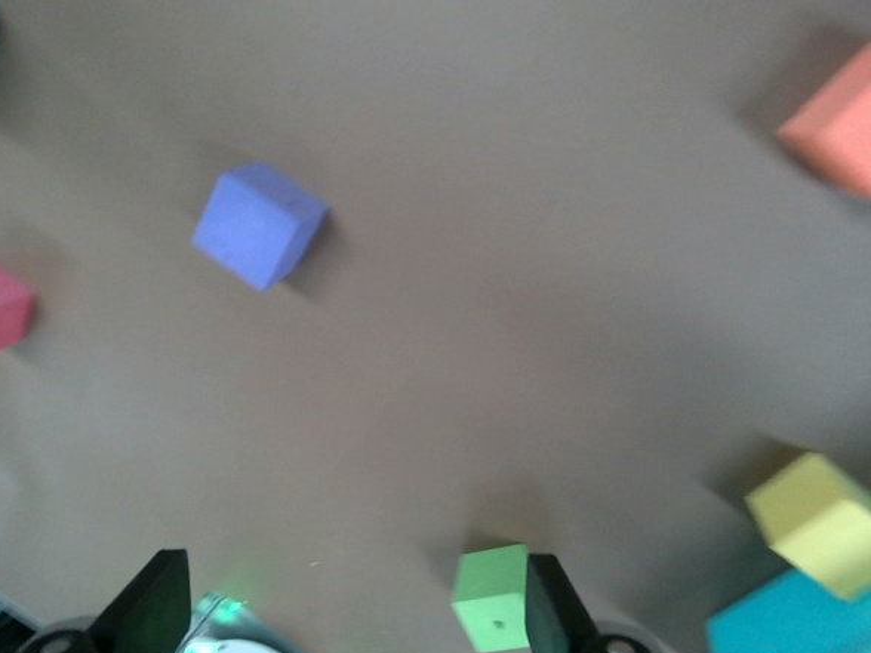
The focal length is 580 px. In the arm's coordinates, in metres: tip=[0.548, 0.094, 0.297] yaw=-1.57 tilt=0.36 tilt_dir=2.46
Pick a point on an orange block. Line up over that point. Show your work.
Orange block: at (830, 132)
Where the gripper would land: (472, 286)
Offset right in the picture ≈ 0.190 m
Offset up in the picture ≈ 0.110 m
Picture right, in the arm's axes = (cos(yaw), sin(yaw)) = (cos(-1.57), sin(-1.57)) = (0.001, -1.000)
Picture up, in the arm's axes = (-sin(yaw), cos(yaw)) = (1.000, 0.001)
Move = offset right * picture right + offset up * picture up = 0.190 * (0.001, -1.000) + 0.110 * (1.000, 0.001) = (0.110, -0.190) m
Target = tip + move = (0.548, 0.094) + (0.110, -0.190) = (0.658, -0.096) m
Distance to move = sqrt(0.110^2 + (-0.190)^2) = 0.220 m
Lined up to begin with (within 0.02 m)? 0.220 >= 0.02, so no
